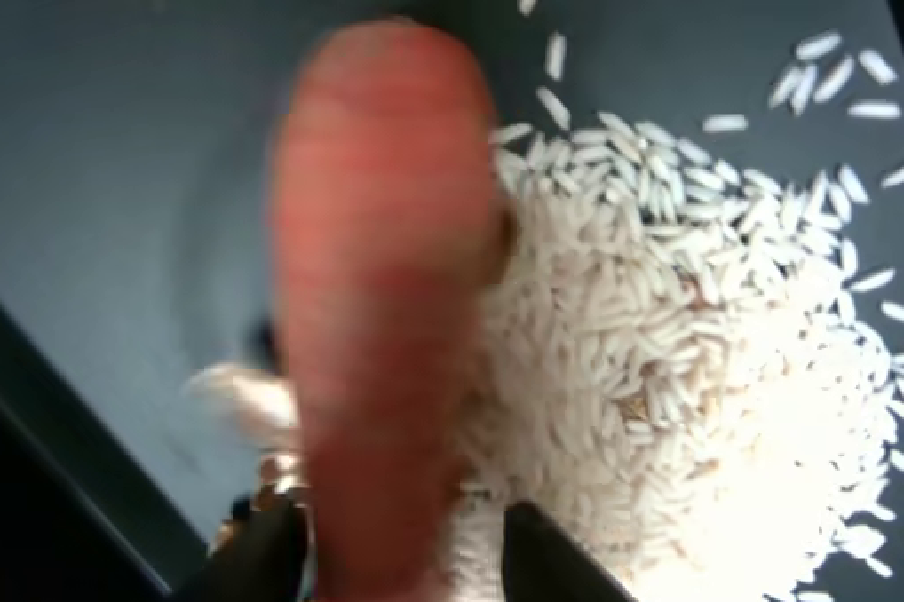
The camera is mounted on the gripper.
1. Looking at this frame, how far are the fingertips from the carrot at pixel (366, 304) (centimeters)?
Measured from the fingertips, the carrot at pixel (366, 304) is 4.1 cm away.
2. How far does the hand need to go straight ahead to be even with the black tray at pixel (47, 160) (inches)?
The approach depth from the fingertips to the black tray at pixel (47, 160) is about 1.2 in.
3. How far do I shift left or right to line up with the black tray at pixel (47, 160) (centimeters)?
The TCP must translate sideways to align with the black tray at pixel (47, 160), by 6.1 cm to the left.
